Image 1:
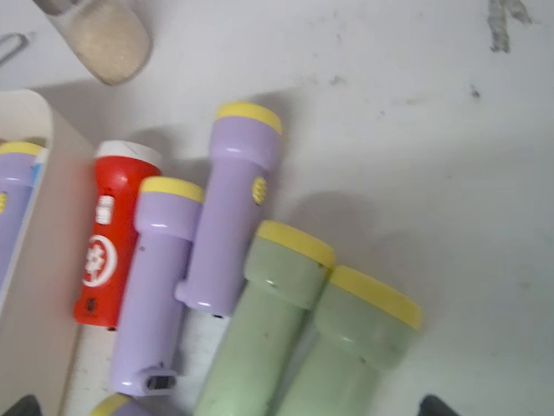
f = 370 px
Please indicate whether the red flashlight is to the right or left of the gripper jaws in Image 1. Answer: left
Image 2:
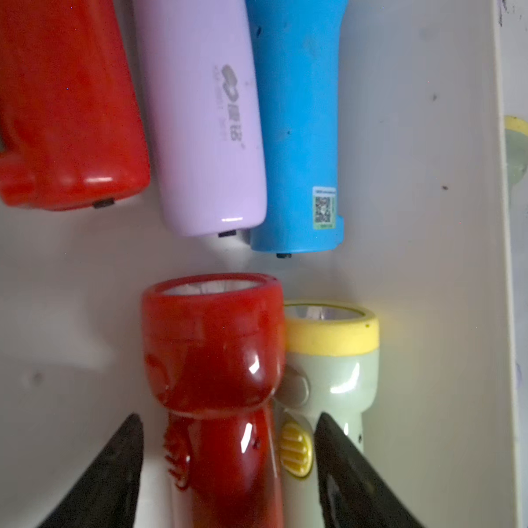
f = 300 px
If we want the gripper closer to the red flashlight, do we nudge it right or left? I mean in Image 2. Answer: left
